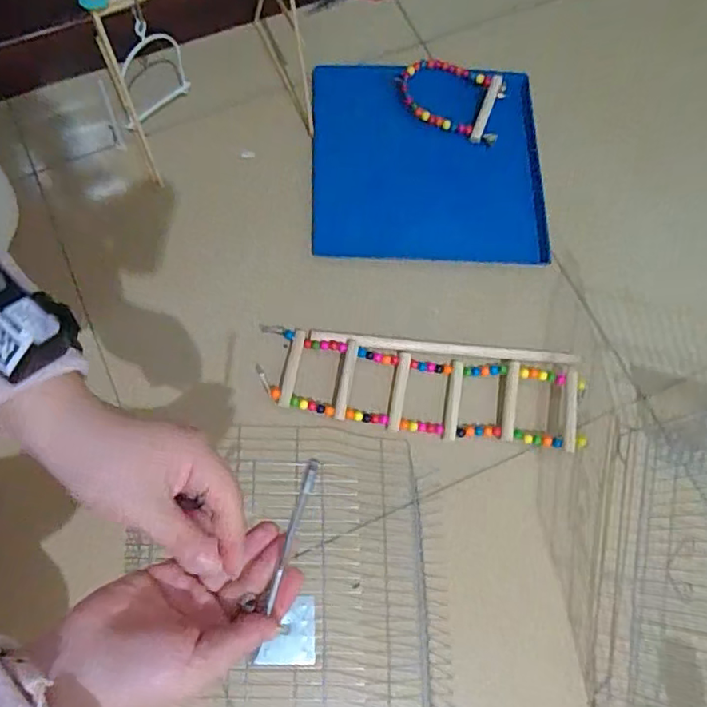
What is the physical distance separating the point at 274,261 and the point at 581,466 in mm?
452

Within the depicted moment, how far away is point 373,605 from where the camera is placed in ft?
1.68

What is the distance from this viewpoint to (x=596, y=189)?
4.053 feet

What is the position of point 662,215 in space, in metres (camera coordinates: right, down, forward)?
(0.581, -0.262, 1.191)

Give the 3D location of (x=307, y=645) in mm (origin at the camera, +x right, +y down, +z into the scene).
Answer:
(-44, 262, 494)

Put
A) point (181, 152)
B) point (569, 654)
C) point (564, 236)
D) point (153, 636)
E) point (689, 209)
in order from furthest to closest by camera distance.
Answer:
point (564, 236)
point (689, 209)
point (181, 152)
point (569, 654)
point (153, 636)

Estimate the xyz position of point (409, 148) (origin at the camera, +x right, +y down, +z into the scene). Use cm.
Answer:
(7.4, -30.1, 87.0)

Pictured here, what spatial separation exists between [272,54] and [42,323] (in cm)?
70.6

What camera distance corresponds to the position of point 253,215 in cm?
75.4

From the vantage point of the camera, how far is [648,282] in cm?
128.2

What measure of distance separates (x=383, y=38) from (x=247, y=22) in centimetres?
20.3

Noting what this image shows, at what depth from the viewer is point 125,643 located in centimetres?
26.8

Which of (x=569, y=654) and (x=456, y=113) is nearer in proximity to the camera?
(x=569, y=654)

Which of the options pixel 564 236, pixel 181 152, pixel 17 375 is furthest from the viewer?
pixel 564 236

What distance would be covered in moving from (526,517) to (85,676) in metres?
0.56

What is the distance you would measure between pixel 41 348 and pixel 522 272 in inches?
25.25

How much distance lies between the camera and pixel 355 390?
68.4 cm

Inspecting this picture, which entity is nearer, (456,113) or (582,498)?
(582,498)

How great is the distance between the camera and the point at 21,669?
248 mm

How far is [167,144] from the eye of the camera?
767 millimetres

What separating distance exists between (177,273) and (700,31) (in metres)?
0.94

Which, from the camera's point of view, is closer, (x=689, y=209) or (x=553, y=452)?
(x=553, y=452)

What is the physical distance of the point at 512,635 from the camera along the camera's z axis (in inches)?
26.79
